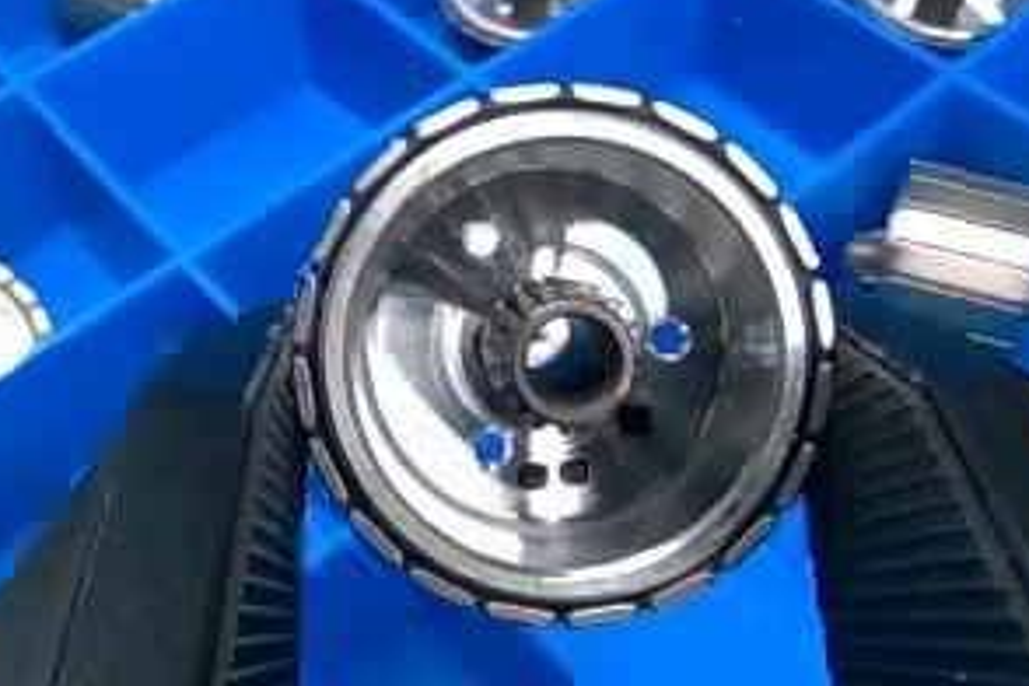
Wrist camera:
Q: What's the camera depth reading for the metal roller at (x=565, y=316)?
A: Depth: 9.1 cm.
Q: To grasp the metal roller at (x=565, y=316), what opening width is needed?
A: roughly 3.4 cm
